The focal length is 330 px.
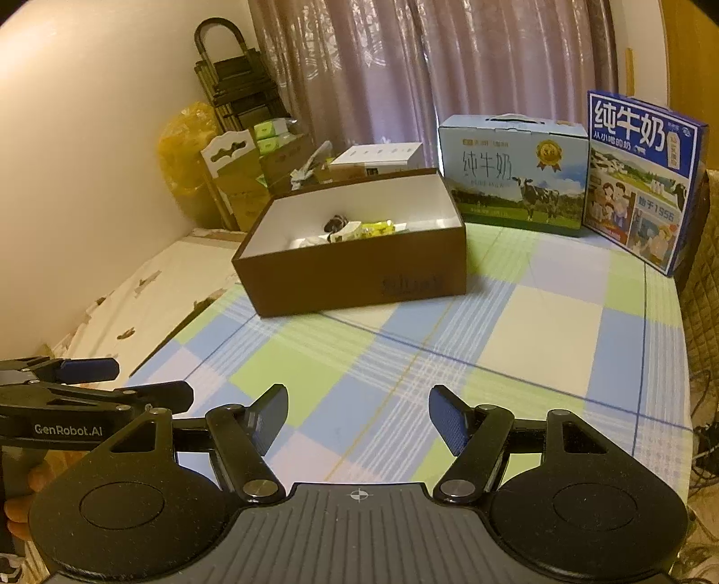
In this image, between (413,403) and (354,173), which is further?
(354,173)

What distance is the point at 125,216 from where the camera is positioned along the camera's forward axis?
138.0cm

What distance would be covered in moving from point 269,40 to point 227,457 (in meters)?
2.29

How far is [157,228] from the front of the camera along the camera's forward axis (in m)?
1.56

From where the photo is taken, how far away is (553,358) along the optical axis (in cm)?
37.0

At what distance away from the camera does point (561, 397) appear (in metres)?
0.33

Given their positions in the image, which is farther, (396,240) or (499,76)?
(499,76)

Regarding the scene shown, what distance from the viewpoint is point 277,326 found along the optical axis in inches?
20.75

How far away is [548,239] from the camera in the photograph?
0.55 meters

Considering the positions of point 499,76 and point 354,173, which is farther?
point 499,76

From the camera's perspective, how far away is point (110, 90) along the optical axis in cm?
103.8

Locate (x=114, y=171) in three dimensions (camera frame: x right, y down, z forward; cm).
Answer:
(-121.6, -69.0, 124.0)

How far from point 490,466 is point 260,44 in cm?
236.6

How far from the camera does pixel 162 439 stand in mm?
67

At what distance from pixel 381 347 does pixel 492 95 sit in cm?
135.4

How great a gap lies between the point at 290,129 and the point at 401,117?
55.7 cm

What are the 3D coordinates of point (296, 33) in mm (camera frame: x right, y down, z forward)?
(-349, -1559, 1387)

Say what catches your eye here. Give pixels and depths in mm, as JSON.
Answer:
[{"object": "brown open box", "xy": [360, 270], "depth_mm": 472}, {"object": "checked tablecloth", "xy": [405, 360], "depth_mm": 427}]
